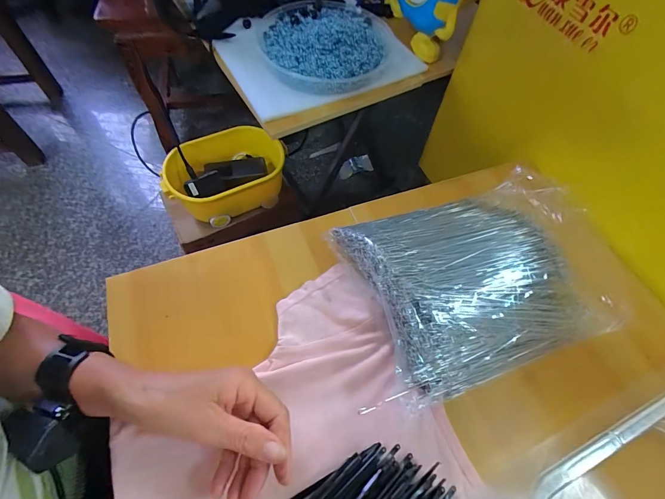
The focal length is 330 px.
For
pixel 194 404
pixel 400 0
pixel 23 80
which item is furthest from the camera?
pixel 23 80

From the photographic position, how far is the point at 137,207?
104.1cm

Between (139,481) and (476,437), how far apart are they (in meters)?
0.385

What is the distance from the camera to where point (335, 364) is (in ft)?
1.084

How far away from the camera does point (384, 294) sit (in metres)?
0.329

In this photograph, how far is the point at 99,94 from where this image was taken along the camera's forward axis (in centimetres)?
127.0

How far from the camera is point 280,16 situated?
1.867ft

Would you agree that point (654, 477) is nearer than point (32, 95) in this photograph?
Yes

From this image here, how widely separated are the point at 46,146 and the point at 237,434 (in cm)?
136.9

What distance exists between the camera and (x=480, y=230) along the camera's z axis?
33.9 cm

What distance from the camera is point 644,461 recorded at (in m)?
0.308

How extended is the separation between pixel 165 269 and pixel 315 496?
0.295 meters

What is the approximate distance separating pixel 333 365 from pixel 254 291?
18.1 centimetres

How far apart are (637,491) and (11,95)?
1853 mm

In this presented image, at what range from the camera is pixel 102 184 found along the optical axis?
105.6cm

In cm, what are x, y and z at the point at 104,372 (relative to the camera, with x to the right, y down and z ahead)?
(-18.8, 10.1, 27.3)

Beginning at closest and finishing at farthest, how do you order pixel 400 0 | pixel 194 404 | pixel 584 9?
pixel 194 404, pixel 584 9, pixel 400 0

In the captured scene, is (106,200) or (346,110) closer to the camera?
(346,110)

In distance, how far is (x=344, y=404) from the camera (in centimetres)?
31.3

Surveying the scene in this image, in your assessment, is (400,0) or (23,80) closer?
(400,0)

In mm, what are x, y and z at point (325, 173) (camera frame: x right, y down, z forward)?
(-26, -267, 1169)

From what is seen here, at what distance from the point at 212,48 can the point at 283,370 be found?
572mm

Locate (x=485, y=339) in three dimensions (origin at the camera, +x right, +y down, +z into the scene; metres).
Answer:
(0.141, 0.083, 0.305)
